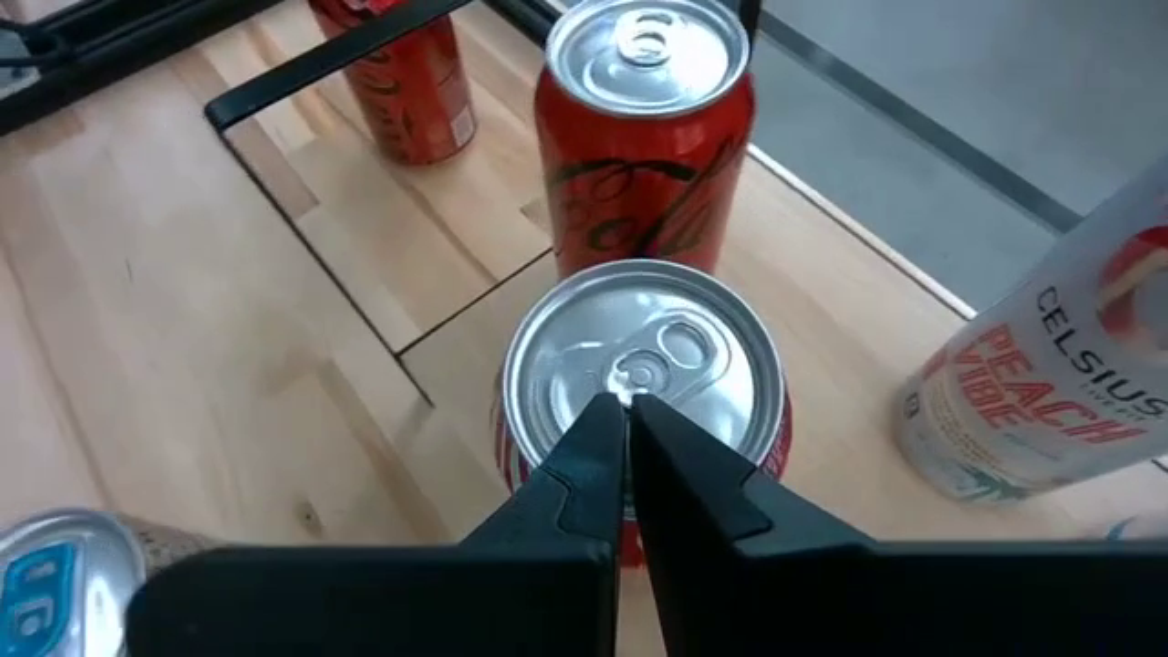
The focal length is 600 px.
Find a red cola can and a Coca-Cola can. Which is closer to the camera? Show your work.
Red cola can: at (646, 88), depth ≈ 15.5 cm
Coca-Cola can: at (639, 329), depth ≈ 12.3 cm
Compare the depths: 12.3 < 15.5
Closer: Coca-Cola can
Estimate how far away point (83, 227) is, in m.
0.364
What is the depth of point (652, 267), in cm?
12.8
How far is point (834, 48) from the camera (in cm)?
166.2
